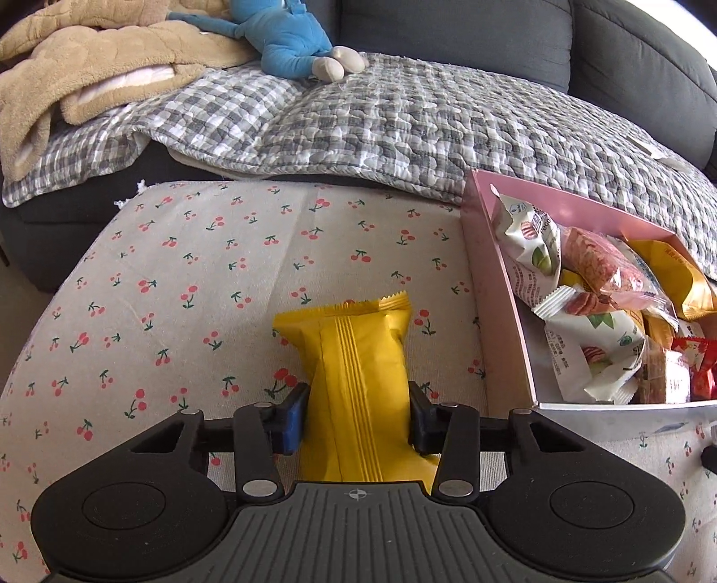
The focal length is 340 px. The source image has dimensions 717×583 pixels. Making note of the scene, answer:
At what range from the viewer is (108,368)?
163mm

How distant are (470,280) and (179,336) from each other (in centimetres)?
19.4

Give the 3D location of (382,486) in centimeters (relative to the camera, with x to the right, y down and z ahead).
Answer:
(0.5, 3.6, 6.2)

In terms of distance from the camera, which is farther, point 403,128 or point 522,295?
point 403,128

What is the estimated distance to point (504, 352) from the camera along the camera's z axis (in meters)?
0.149

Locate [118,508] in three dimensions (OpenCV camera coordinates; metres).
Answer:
(-0.047, 0.039, 0.044)

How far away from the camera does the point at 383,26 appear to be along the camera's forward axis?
1.709ft

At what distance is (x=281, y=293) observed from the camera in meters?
0.207

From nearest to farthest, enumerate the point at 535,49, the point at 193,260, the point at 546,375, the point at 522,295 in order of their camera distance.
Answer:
the point at 546,375, the point at 522,295, the point at 193,260, the point at 535,49

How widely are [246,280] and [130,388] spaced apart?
103 mm

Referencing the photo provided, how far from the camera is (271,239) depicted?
24.0 cm

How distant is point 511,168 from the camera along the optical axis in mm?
269

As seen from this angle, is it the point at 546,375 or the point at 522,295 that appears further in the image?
the point at 522,295

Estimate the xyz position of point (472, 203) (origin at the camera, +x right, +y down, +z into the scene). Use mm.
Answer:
(83, -78, 227)

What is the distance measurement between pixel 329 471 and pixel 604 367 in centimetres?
13.4

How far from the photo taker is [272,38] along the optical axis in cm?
41.4

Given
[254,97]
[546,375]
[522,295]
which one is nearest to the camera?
[546,375]

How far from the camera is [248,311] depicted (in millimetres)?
197

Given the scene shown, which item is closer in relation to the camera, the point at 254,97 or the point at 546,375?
the point at 546,375

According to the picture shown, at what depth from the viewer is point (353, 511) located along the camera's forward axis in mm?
54

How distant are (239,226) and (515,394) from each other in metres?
0.227

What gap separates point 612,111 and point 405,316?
87.4 centimetres

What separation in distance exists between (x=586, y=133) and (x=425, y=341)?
0.364m
